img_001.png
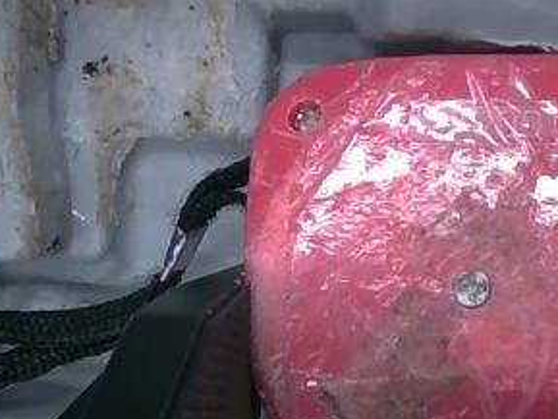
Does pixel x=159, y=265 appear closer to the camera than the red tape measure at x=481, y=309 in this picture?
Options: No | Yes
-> No
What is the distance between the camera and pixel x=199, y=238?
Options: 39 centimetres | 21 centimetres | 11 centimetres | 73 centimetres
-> 11 centimetres
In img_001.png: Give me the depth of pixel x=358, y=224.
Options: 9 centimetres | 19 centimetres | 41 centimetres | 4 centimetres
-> 9 centimetres
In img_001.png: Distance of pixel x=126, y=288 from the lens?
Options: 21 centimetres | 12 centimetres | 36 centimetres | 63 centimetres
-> 12 centimetres
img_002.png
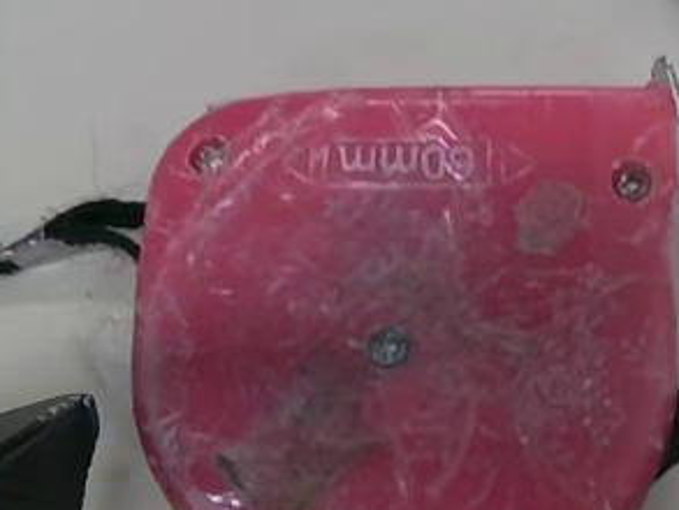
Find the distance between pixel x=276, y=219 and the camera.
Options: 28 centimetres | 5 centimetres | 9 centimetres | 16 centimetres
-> 9 centimetres
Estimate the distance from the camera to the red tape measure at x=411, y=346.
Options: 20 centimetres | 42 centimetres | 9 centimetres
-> 9 centimetres
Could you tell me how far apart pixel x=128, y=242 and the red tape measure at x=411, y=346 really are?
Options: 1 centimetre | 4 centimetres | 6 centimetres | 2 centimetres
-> 4 centimetres
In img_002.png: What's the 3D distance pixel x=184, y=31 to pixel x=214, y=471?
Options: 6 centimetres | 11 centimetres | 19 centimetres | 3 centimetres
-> 6 centimetres
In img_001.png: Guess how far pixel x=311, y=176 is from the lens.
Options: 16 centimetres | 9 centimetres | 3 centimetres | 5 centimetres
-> 9 centimetres
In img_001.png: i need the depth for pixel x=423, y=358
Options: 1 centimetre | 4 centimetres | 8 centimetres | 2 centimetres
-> 8 centimetres
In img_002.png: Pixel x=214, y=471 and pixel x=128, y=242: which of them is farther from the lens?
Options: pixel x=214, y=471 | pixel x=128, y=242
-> pixel x=128, y=242
